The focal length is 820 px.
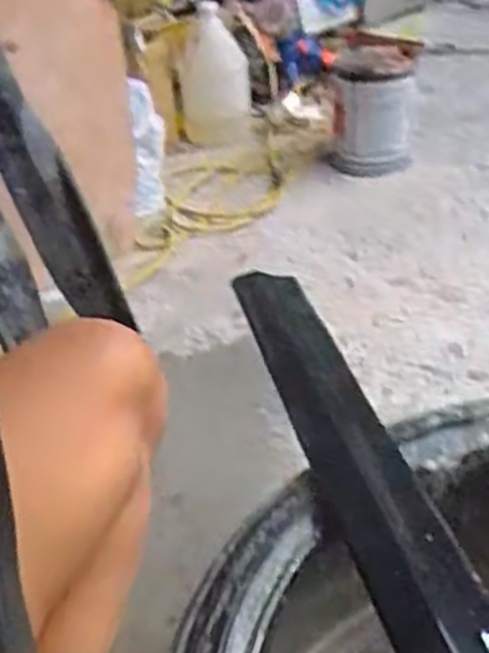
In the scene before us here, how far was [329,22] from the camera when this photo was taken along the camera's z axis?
85.02 inches

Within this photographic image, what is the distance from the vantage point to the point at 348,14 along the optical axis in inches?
83.87

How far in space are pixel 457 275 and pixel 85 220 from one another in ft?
1.99

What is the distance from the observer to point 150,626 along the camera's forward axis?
84.3cm

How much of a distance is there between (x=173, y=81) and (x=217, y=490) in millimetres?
1008

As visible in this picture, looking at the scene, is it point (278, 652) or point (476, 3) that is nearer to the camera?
point (278, 652)

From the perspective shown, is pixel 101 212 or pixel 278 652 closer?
pixel 278 652

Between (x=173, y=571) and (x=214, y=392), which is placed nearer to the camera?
(x=173, y=571)

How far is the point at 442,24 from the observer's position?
2.49m

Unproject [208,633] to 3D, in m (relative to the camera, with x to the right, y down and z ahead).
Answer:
(-0.024, 0.204, 0.539)

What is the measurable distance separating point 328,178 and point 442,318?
1.682ft

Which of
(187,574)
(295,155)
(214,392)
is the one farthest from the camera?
(295,155)

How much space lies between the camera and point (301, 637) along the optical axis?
2.534ft

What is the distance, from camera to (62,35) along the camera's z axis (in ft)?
3.92

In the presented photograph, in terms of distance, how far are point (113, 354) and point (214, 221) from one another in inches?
40.15

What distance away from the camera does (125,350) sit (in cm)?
53.9

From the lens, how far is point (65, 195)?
1152 millimetres

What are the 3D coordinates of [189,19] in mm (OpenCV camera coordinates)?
(-114, -623, 1702)

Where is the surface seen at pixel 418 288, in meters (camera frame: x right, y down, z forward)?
(0.280, -0.060, 1.352)

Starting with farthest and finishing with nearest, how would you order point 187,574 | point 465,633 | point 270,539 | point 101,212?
point 101,212 → point 187,574 → point 270,539 → point 465,633

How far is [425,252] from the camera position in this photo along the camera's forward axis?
1.42m

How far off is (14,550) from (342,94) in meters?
1.40

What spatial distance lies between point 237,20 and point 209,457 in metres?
1.23
